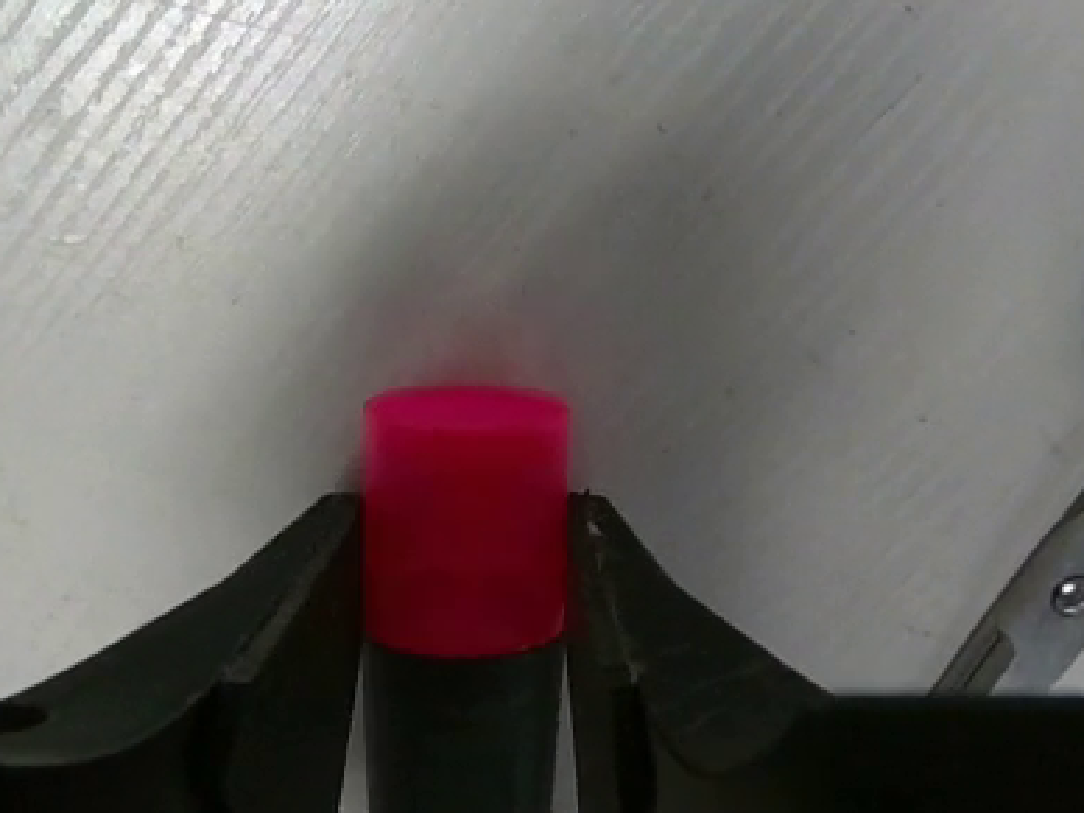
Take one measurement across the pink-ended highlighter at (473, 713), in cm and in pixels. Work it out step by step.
Physical size ≈ 2.6 cm
Edges: (367, 713), (557, 713)
Size in the image = 557 - 367 = 190 px
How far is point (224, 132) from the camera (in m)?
0.134
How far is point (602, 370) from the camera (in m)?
0.147
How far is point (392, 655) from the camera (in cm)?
14.3
